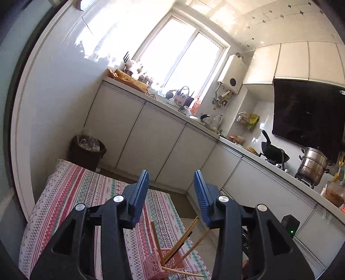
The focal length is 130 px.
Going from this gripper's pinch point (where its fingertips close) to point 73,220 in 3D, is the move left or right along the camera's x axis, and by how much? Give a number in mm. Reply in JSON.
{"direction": "left", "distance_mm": 55}

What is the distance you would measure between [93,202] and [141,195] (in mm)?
448

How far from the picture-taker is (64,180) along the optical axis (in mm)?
369

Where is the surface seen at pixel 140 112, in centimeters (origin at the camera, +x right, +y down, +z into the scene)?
(-25.7, -22.5, 102.3)

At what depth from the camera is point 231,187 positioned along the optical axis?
928mm

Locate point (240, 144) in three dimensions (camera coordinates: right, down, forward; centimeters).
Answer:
(88.8, 3.9, 158.6)

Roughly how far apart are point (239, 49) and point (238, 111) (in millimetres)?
1117

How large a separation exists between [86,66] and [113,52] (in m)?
0.344

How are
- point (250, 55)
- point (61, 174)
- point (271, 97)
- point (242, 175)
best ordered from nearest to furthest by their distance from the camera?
point (61, 174) < point (242, 175) < point (271, 97) < point (250, 55)

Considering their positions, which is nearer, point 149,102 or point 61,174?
point 61,174

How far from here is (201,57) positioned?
5.378 feet

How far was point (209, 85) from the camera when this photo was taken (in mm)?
1656

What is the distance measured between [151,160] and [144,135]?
0.807 feet

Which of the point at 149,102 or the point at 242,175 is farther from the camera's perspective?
the point at 149,102

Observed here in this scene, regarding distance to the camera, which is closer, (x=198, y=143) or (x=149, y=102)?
(x=149, y=102)

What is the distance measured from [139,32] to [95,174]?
1273mm

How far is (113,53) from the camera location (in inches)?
28.49

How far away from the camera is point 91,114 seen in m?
0.912

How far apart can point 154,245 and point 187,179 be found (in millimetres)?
1018

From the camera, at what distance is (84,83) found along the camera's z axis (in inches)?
22.60

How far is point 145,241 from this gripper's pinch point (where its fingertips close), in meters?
0.396

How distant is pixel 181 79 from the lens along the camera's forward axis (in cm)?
167.2

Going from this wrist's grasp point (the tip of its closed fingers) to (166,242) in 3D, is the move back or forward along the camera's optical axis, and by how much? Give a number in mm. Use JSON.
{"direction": "forward", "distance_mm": 262}

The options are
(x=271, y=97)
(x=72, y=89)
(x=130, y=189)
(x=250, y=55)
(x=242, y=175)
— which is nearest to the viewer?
(x=130, y=189)

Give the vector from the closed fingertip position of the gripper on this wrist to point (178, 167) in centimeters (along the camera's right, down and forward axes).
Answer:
(5.9, 22.7, 114.6)

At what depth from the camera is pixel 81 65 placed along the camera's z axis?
423mm

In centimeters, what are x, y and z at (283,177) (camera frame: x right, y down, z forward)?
(66.7, 22.1, 56.7)
